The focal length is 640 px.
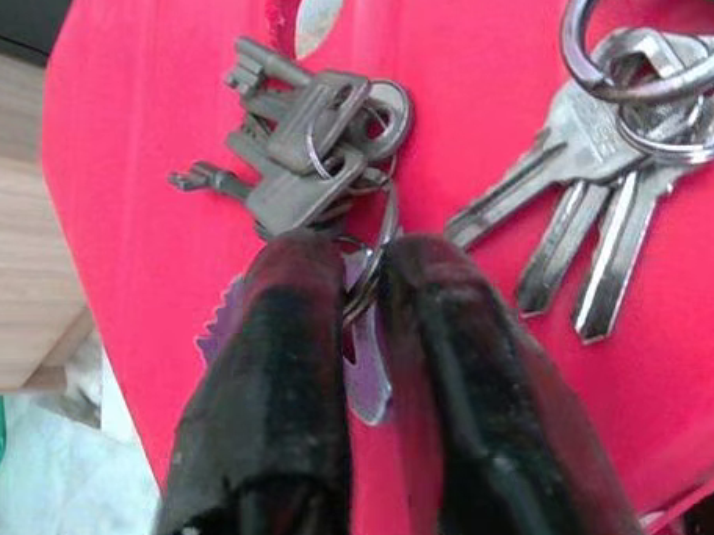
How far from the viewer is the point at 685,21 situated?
0.097m

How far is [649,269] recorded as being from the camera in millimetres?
92

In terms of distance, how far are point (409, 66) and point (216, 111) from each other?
0.237 ft

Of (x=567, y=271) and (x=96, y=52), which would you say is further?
(x=96, y=52)

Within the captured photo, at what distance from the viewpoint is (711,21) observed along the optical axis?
0.315ft

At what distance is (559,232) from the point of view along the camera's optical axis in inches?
3.94

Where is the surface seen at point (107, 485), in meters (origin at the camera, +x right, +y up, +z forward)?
(-0.400, -0.351, 0.997)

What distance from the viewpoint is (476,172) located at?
0.380ft

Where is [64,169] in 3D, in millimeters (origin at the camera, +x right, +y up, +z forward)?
(-121, 40, 258)

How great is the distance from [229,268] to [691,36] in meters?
0.116

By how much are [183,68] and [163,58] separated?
0.58 inches

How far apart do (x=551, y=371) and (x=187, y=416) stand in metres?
0.042

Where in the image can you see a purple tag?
(368, 369)

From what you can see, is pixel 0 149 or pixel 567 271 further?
pixel 0 149

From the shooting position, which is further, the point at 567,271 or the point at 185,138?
the point at 185,138

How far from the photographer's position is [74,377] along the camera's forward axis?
1088 millimetres

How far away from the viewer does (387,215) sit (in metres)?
0.137

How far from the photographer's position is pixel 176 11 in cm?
20.9
